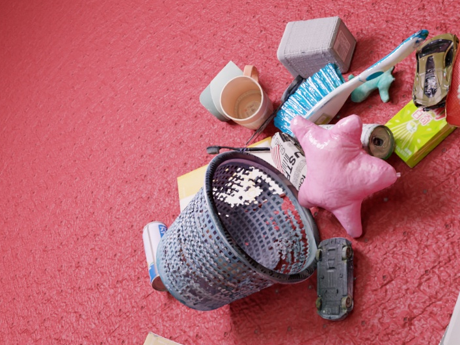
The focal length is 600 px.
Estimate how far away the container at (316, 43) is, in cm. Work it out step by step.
Edges: (277, 48), (354, 48)
Physical span ≈ 14.5 cm
Span in pixels = 354 − 277 = 77 px
Distance from the camera = focal length × physical span / span in pixels = 600 × 14.5 / 77 = 113.0 cm
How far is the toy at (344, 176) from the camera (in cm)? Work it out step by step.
Edges: (353, 114), (353, 238)
Physical span ≈ 18.4 cm
Span in pixels = 238 − 114 = 124 px
Distance from the camera = focal length × physical span / span in pixels = 600 × 18.4 / 124 = 89.0 cm
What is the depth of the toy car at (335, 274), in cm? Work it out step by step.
Edges: (336, 237), (333, 320)
Physical span ≈ 12.0 cm
Span in pixels = √((336 − 333)² + (320 − 237)²) = 83 px
Distance from the camera = focal length × physical span / span in pixels = 600 × 12.0 / 83 = 86.7 cm
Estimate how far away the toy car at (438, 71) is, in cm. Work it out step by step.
Edges: (439, 34), (425, 109)
Physical span ≈ 11.7 cm
Span in pixels = √((439 − 425)² + (109 − 34)²) = 76 px
Distance from the camera = focal length × physical span / span in pixels = 600 × 11.7 / 76 = 92.4 cm
